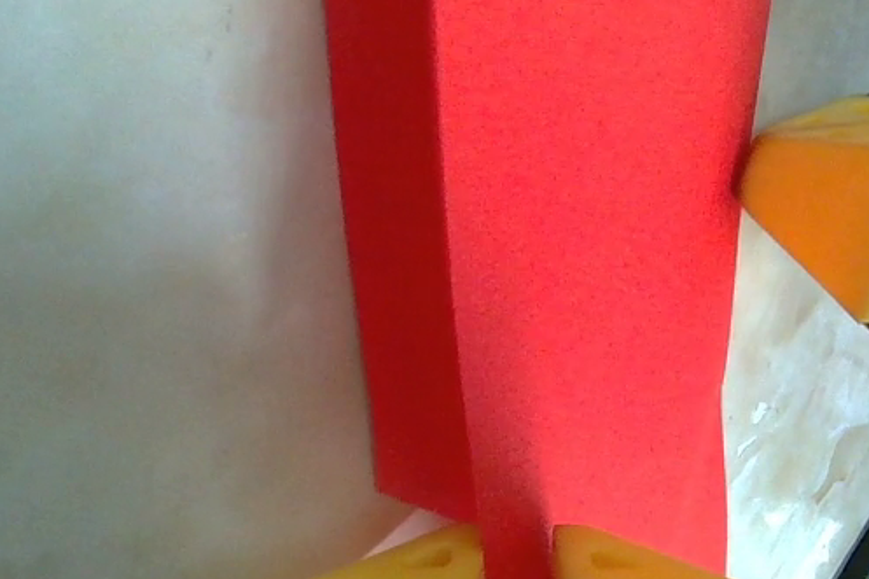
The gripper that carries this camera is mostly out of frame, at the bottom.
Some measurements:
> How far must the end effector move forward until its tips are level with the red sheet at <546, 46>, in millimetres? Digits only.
23
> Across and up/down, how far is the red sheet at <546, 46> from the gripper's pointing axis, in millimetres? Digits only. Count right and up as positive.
[3, 63]
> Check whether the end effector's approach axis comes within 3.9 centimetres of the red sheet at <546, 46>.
no
